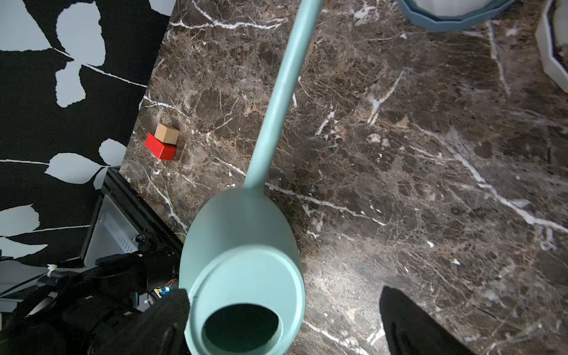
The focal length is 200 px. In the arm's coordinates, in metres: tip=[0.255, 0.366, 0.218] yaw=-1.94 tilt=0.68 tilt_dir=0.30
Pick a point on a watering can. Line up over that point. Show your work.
Watering can: at (241, 279)
Spot straight below the gripper: (347, 229)
Offset right in the image: about -0.037 m
Offset up in the image: about -0.005 m
Image right, in the arm's axes = (cos(yaw), sin(yaw)) = (cos(-1.94), sin(-1.94)) = (-0.361, -0.933)
Image up, in the arm's axes = (-sin(yaw), cos(yaw)) = (0.933, -0.361)
Move = offset right * image right + offset up * image up = -0.037 * (-0.361, -0.933) + (-0.005) * (0.933, -0.361) = (0.009, 0.036) m
Goal = tip + move = (0.255, 0.366) + (0.009, 0.036) = (0.264, 0.402) m
Length of the move = sqrt(0.009^2 + 0.036^2) = 0.037 m
Lined up before moving (within 0.02 m)? 0.037 >= 0.02, so no
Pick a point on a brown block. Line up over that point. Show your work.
Brown block: at (166, 135)
Spot straight below the gripper: (347, 229)
Offset right in the image: about -0.336 m
Offset up in the image: about 0.152 m
Image right, in the arm's axes = (cos(yaw), sin(yaw)) = (cos(-1.94), sin(-1.94)) = (-0.361, -0.933)
Image up, in the arm's axes = (-sin(yaw), cos(yaw)) = (0.933, -0.361)
Move = offset right * image right + offset up * image up = -0.336 * (-0.361, -0.933) + 0.152 * (0.933, -0.361) = (0.263, 0.259) m
Goal = tip + move = (0.255, 0.366) + (0.263, 0.259) = (0.518, 0.625) m
Length of the move = sqrt(0.263^2 + 0.259^2) = 0.369 m
Lined up before moving (within 0.02 m)? 0.369 >= 0.02, so no
